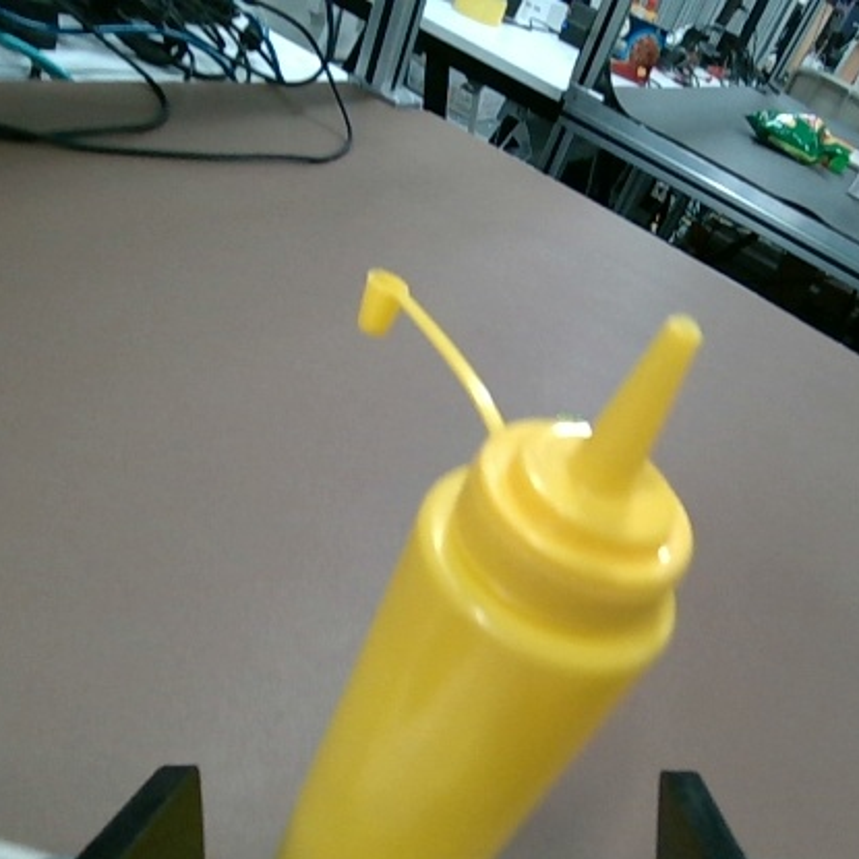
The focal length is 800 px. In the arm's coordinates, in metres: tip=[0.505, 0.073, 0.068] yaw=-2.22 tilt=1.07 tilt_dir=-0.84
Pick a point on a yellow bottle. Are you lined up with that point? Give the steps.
Yellow bottle: pixel (522, 615)
Spot straight below the gripper: (436, 791)
Gap right in the image ≈ -0.003 m
Gap up in the image ≈ -0.006 m (measured parallel to the ground, though from here the point appears above the landing spot)
Image right, in the arm's axes = (cos(yaw), sin(yaw)) = (cos(-2.22), sin(-2.22)) = (-0.605, -0.797)
Image up, in the arm's axes = (-sin(yaw), cos(yaw)) = (0.797, -0.605)
Move = gap right × image right + gap up × image up = -0.003 × (-0.605, -0.797) + (-0.006) × (0.797, -0.605) = (-0.003, 0.006) m
Goal = tip + move = (0.505, 0.073) + (-0.003, 0.006) = (0.502, 0.079) m
Length of the move = √((-0.003)² + 0.006²) = 0.007 m
Lined up (within 0.02 m)? 0.007 < 0.02, so yes
